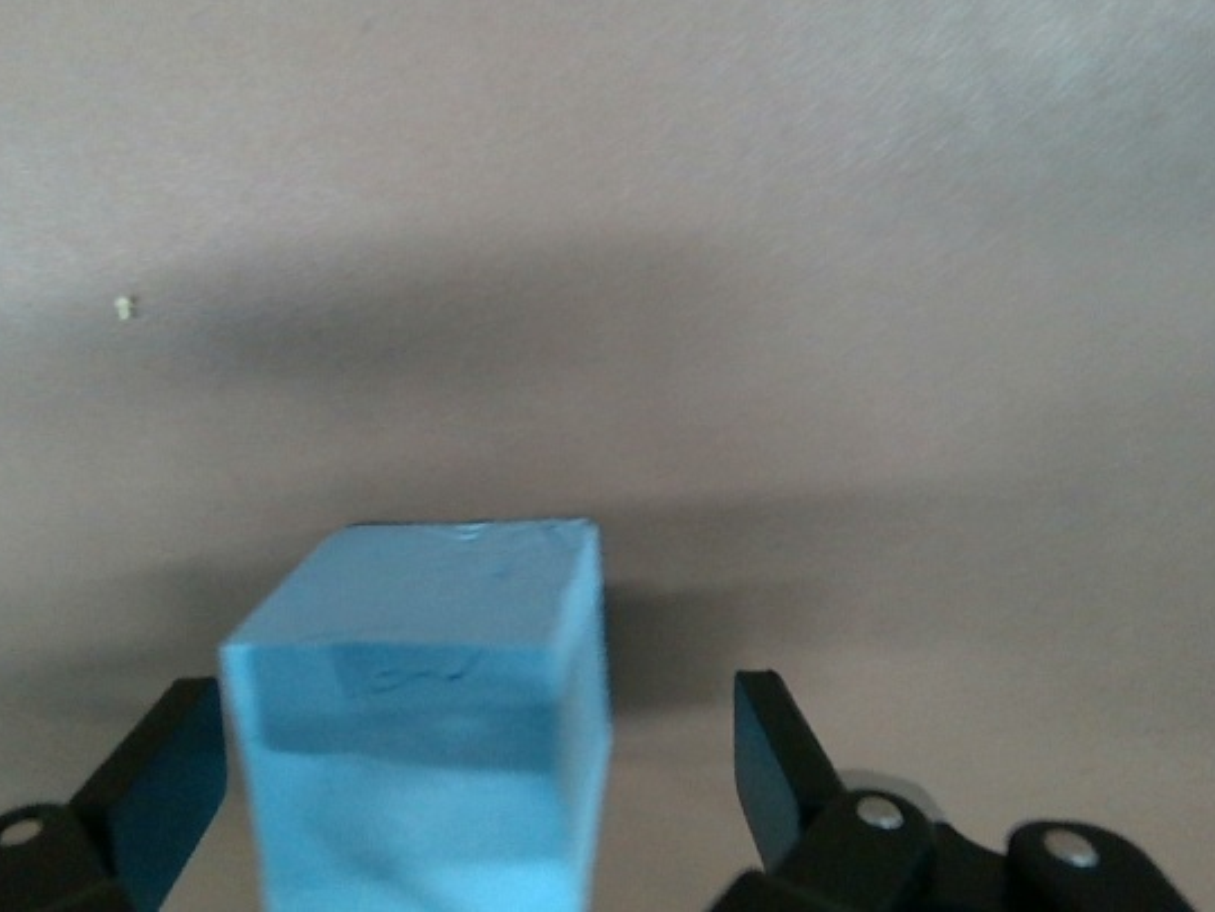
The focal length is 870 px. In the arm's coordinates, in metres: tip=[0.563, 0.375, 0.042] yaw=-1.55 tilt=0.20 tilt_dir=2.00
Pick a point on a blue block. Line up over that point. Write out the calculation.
Blue block: pixel (416, 722)
Where the gripper would land: (480, 692)
Gap right in the picture ≈ -0.004 m
Gap up in the picture ≈ 0.010 m (measured in the arm's xy plane; from this camera angle, the point appears below the landing spot)
Picture right, in the arm's axes = (cos(yaw), sin(yaw)) = (cos(-1.55), sin(-1.55)) = (0.021, -1.000)
Picture up, in the arm's axes = (-sin(yaw), cos(yaw)) = (1.000, 0.021)
Move = gap right × picture right + gap up × picture up = -0.004 × (0.021, -1.000) + 0.010 × (1.000, 0.021) = (0.010, 0.004) m
Target = tip + move = (0.563, 0.375) + (0.010, 0.004) = (0.573, 0.379) m
Distance to move = √(0.010² + 0.004²) = 0.011 m
Lined up already (within 0.02 m)? 0.011 < 0.02, so yes
